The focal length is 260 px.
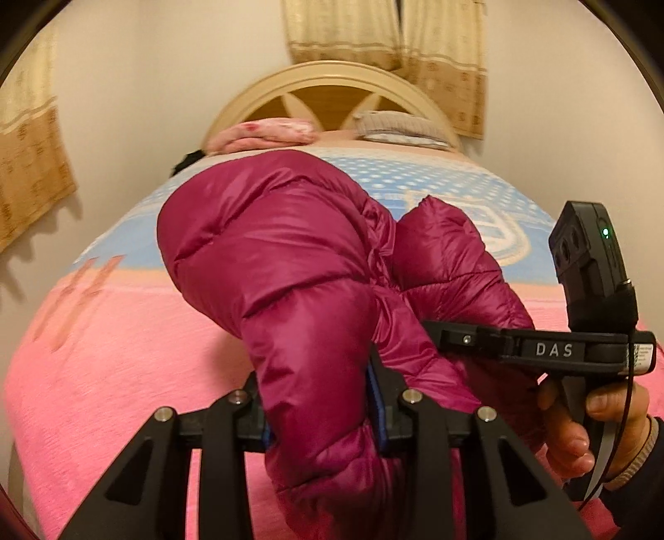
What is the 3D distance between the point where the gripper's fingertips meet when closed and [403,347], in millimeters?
41

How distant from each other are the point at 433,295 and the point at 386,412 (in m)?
0.103

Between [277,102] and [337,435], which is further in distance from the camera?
[277,102]

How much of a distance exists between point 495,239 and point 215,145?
1.314 metres

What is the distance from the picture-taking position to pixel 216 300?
0.297 feet

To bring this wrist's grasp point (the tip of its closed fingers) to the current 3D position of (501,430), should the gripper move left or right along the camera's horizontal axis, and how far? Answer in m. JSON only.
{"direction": "right", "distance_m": 0.052}

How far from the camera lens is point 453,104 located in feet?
4.297

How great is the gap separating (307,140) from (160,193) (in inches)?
29.77

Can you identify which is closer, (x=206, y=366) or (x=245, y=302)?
(x=245, y=302)

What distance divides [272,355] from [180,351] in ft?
0.795

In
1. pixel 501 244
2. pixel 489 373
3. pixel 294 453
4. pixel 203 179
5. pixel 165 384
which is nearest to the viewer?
pixel 294 453

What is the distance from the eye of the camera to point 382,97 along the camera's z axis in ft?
4.386

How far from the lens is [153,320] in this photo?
28.7cm

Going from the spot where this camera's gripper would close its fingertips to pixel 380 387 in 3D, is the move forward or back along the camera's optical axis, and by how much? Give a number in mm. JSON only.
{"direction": "back", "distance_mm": 51}

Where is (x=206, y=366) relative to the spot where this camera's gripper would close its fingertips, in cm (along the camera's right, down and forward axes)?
(-12.8, 5.6, 11.2)

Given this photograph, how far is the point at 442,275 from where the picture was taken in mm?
151

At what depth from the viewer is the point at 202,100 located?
132.5 cm

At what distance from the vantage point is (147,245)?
444mm

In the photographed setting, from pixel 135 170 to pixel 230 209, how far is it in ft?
6.483

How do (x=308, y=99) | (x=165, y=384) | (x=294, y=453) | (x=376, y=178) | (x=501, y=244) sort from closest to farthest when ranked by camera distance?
1. (x=294, y=453)
2. (x=165, y=384)
3. (x=501, y=244)
4. (x=376, y=178)
5. (x=308, y=99)

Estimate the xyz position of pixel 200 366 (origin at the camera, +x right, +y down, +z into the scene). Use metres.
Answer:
(-0.136, 0.092, 0.241)

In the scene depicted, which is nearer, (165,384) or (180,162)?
(165,384)

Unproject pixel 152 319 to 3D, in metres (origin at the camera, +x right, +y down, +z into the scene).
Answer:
(-0.237, 0.051, 0.289)

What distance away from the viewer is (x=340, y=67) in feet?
3.981

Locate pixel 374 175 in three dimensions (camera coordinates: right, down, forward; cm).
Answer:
(15.2, -33.3, 73.6)

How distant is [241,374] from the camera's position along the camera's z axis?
236mm

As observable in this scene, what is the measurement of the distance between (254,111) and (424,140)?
3.673ft
